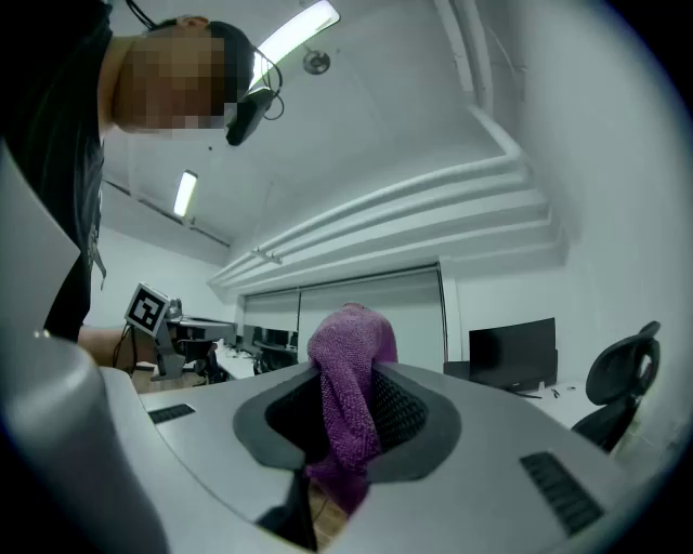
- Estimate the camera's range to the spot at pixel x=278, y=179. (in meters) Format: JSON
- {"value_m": 2.16}
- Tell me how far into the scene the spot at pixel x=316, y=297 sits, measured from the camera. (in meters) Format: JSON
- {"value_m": 2.06}
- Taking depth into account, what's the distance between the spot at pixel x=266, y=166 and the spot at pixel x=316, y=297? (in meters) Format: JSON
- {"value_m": 2.01}
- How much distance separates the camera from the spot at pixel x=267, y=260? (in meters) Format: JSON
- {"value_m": 1.81}
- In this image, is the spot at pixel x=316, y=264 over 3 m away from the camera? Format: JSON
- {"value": false}
